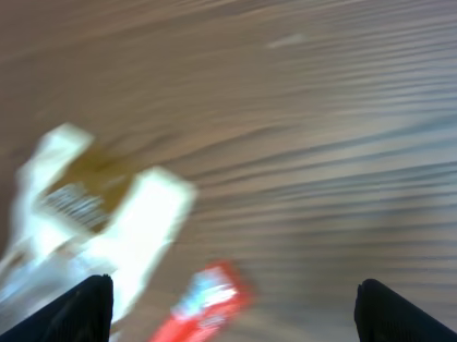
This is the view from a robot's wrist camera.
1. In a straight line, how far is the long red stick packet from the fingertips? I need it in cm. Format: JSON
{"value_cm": 15}
